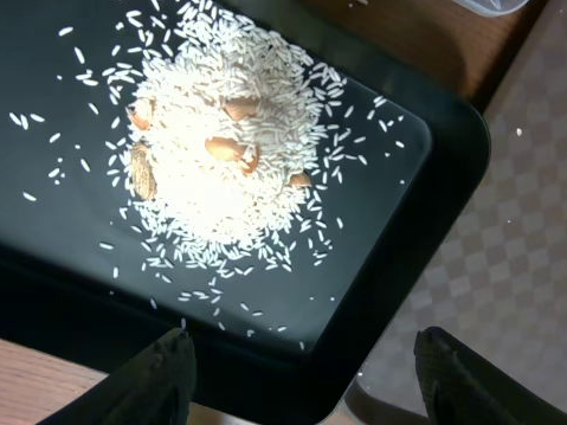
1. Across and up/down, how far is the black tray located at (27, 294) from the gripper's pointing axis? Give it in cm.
14.0 left; 5.1 down
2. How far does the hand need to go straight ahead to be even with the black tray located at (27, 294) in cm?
8.6
